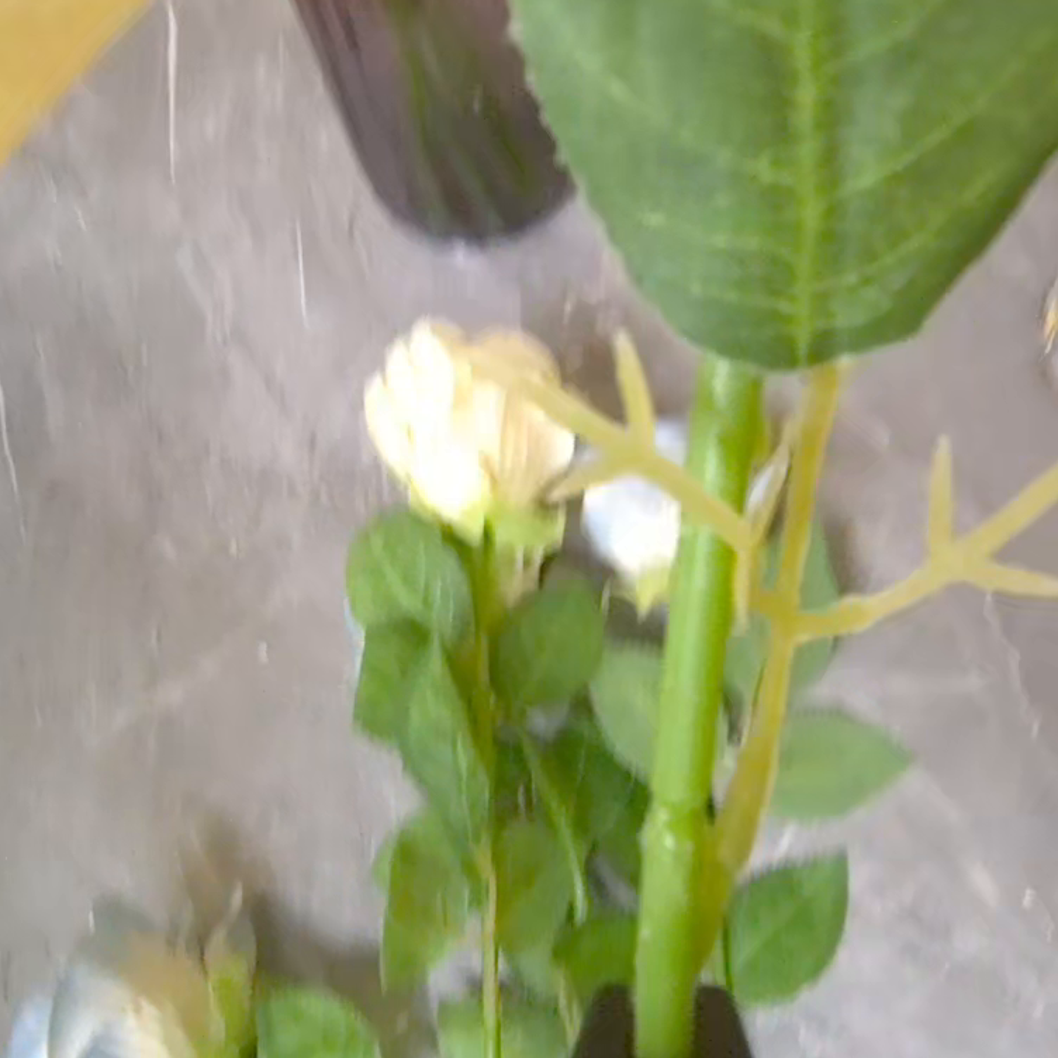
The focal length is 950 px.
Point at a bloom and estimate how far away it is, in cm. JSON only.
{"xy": [477, 457], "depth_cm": 30.1}
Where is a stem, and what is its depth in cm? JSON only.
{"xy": [730, 387], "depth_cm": 7.9}
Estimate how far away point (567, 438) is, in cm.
32.1
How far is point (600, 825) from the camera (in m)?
0.31
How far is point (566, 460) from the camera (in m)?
0.32
